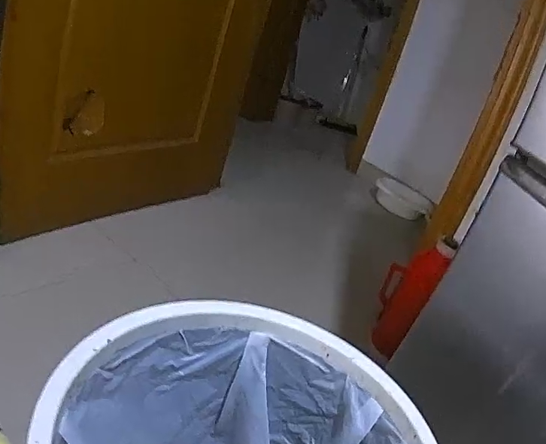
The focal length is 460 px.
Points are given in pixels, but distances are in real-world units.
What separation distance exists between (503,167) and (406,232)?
5.179 ft

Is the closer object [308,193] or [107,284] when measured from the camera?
[107,284]

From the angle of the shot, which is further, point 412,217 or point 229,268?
point 412,217

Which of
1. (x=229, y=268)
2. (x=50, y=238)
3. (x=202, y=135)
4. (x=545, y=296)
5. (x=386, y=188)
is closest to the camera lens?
(x=545, y=296)

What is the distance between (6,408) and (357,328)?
923mm

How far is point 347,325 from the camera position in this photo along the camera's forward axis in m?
1.248

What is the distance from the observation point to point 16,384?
72.2 centimetres

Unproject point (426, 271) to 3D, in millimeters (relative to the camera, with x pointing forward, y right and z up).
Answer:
(1031, 355, -96)

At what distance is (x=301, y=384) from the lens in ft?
1.084

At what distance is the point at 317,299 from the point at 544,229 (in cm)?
87.6

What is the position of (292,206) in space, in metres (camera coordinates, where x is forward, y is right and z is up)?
(1.846, 0.080, 0.063)

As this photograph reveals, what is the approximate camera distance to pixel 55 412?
7.69 inches

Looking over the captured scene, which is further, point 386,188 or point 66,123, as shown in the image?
point 386,188

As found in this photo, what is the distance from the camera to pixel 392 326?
1.109 metres

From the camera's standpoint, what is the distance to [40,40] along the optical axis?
0.885 m

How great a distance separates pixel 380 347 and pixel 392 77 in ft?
5.542

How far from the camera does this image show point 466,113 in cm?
221.6

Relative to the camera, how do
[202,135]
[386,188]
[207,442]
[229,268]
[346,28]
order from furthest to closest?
1. [346,28]
2. [386,188]
3. [202,135]
4. [229,268]
5. [207,442]

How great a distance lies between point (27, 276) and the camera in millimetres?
987

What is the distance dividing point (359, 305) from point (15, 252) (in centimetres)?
98.1

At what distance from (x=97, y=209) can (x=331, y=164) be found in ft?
5.189

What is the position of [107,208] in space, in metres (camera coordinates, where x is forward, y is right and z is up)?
(1.301, -0.476, 0.052)

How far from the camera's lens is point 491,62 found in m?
2.072
